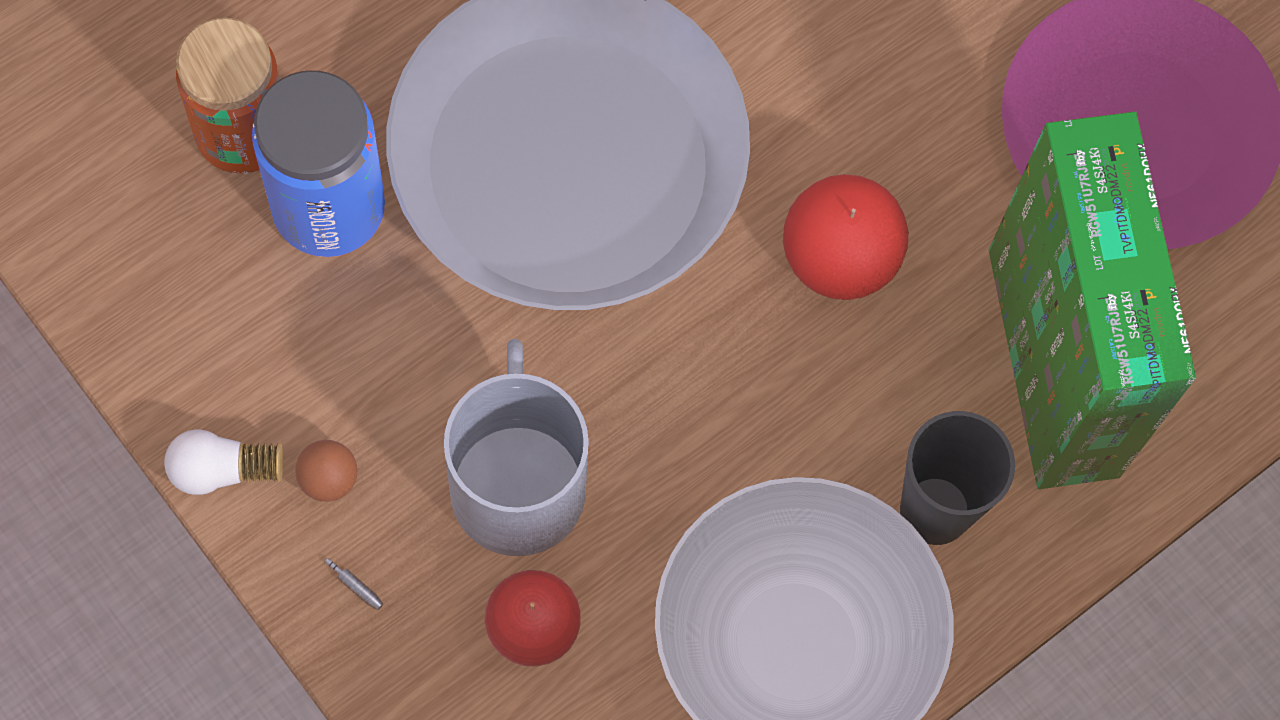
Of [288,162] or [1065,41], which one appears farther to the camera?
[1065,41]

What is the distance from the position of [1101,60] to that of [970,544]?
357 mm

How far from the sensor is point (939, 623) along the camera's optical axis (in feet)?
5.418

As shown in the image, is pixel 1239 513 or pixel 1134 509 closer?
pixel 1134 509

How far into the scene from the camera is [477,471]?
5.642ft

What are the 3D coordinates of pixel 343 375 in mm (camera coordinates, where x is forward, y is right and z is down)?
(1741, -194, 10)

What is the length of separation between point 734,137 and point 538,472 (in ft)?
0.851

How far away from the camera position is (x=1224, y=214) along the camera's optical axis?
1780 millimetres

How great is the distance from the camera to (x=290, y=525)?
1709 millimetres

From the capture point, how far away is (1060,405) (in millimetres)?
1636

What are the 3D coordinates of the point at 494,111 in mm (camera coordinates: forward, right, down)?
(1799, -99, -168)

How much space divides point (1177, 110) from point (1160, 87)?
0.79 inches

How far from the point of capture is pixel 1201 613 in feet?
8.107

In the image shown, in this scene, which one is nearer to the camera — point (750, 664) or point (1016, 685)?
point (750, 664)

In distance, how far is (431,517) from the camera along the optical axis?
1.713m

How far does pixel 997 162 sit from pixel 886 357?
16.1 cm

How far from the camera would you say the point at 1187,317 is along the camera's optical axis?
1.774 metres
